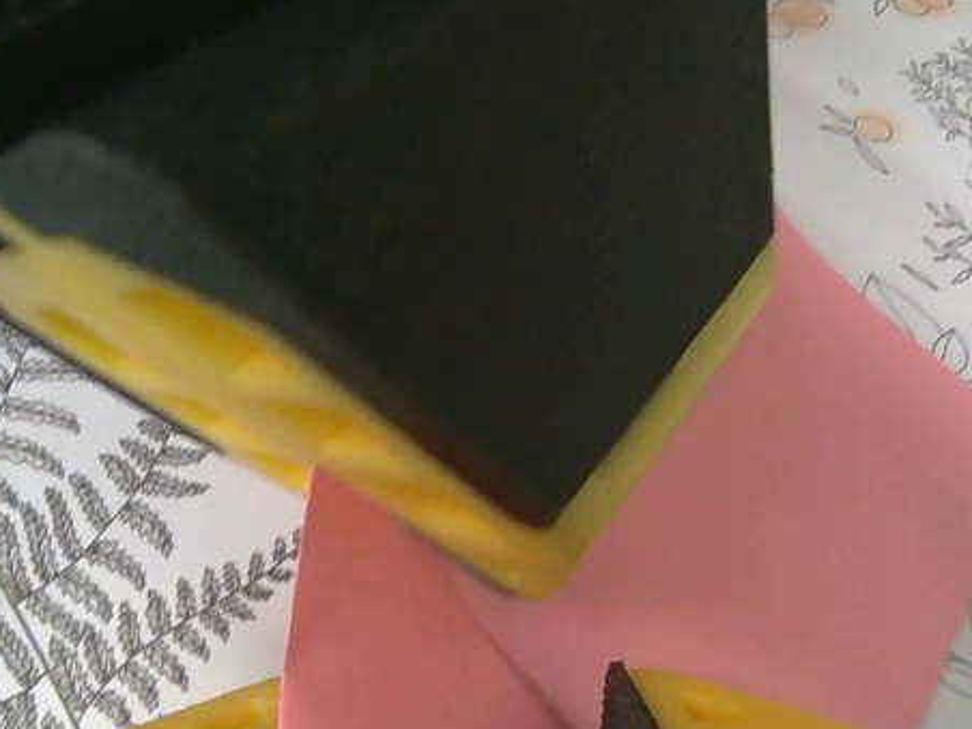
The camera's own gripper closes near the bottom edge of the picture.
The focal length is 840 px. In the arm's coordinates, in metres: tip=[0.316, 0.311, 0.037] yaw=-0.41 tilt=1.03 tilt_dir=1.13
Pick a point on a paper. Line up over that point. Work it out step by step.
Paper: pixel (796, 551)
Where the gripper would land: (472, 710)
Error right in the image ≈ 0.052 m
Error up in the image ≈ 0.029 m
Image right, in the arm's axes = (cos(yaw), sin(yaw)) = (cos(-0.41), sin(-0.41)) = (0.917, -0.399)
Image up, in the arm's axes = (-sin(yaw), cos(yaw)) = (0.399, 0.917)
Move = error right · image right + error up · image up = 0.052 · (0.917, -0.399) + 0.029 · (0.399, 0.917) = (0.059, 0.006) m
Goal = tip + move = (0.316, 0.311) + (0.059, 0.006) = (0.375, 0.317) m
Length of the move = √(0.059² + 0.006²) = 0.059 m
Lined up before the move (within 0.02 m)? 0.059 ≥ 0.02, so no
